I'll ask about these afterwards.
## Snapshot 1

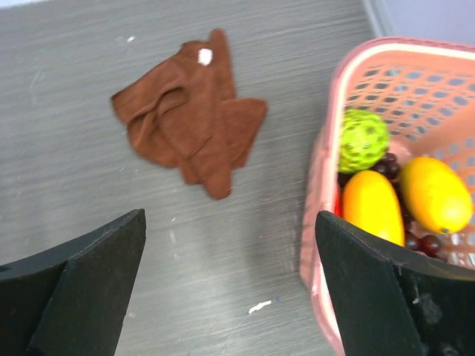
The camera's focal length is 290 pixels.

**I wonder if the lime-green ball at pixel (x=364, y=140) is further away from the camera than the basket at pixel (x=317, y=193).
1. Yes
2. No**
1

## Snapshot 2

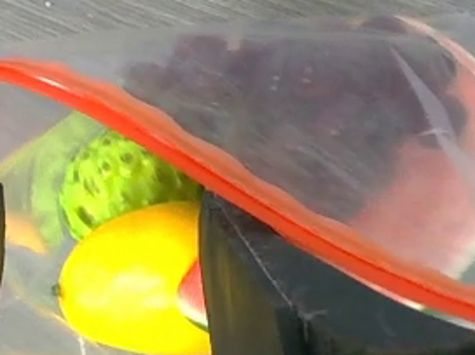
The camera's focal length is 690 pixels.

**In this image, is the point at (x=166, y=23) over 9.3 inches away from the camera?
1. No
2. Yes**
2

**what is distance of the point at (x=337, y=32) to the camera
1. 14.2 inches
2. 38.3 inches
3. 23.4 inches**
1

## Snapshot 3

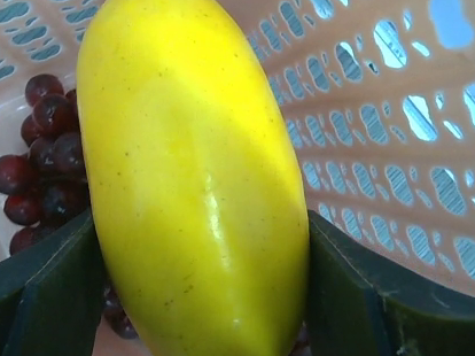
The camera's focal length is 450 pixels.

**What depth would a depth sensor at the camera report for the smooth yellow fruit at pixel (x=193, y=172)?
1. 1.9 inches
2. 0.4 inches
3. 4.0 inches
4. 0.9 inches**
3

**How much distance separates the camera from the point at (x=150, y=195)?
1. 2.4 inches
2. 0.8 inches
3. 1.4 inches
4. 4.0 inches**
4

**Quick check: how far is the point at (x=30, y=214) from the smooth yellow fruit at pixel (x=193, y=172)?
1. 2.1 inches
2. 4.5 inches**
2

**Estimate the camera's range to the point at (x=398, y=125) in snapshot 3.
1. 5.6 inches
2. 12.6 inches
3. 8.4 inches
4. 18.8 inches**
1

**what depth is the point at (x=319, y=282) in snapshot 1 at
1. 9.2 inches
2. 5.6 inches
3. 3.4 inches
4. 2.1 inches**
1

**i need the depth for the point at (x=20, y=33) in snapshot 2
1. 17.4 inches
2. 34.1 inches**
1

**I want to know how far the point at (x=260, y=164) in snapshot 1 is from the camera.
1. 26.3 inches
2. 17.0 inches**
2

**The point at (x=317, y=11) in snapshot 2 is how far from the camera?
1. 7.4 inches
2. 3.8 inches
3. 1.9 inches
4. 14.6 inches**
4

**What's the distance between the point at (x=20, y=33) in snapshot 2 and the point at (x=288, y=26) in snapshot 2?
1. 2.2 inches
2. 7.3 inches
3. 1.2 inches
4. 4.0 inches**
2

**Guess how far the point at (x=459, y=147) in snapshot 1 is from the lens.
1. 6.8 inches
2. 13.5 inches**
2

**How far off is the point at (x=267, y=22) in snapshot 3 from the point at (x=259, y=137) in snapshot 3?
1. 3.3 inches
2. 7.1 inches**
1

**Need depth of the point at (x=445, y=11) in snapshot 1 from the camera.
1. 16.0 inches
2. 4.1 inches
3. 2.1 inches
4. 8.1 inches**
1

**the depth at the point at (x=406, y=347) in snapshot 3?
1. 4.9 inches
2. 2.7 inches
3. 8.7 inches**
2

